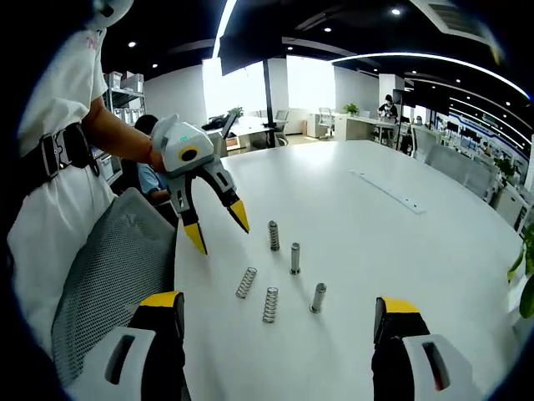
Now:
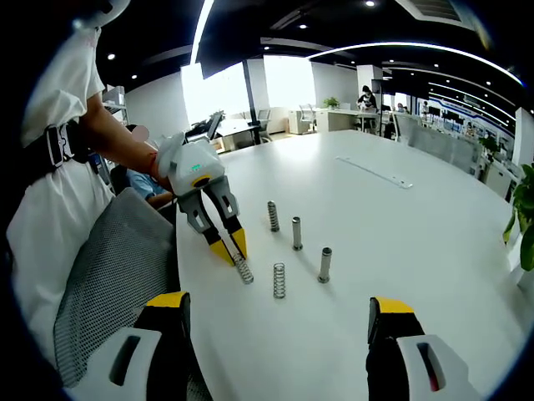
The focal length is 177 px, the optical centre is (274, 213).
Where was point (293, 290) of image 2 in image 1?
[283, 316]
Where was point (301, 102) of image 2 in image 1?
[321, 105]
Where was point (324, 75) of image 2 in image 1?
[347, 81]
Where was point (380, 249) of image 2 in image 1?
[380, 281]
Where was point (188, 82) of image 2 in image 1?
[209, 76]
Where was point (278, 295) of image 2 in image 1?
[267, 319]
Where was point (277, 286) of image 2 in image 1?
[268, 310]
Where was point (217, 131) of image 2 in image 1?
[232, 128]
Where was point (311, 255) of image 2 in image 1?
[307, 281]
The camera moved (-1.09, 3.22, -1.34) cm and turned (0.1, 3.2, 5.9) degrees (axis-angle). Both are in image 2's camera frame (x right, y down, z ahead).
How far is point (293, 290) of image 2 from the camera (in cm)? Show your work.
Same point in image 1: (283, 316)
Lens distortion: too large to triangulate
Depth by eye ≈ 22.0 cm
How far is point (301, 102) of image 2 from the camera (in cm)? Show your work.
Same point in image 1: (321, 105)
Lens distortion: too large to triangulate
Depth by eye ≈ 426.9 cm
